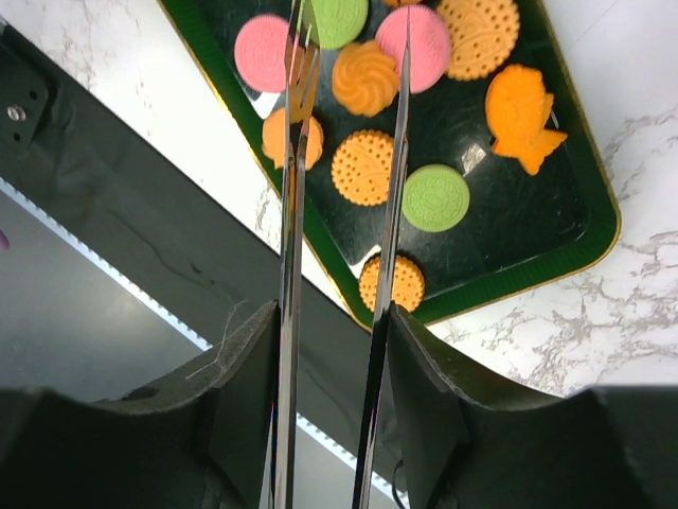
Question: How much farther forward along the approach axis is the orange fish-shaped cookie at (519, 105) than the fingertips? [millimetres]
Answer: The orange fish-shaped cookie at (519, 105) is 129 mm ahead.

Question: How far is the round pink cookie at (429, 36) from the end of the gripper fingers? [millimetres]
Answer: Estimated at 166 mm.

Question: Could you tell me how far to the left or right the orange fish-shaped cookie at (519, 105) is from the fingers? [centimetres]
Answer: My estimate is 10 cm to the right.

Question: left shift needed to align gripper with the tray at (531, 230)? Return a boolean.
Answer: False

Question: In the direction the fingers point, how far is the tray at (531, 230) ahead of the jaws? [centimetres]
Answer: 11 cm ahead.

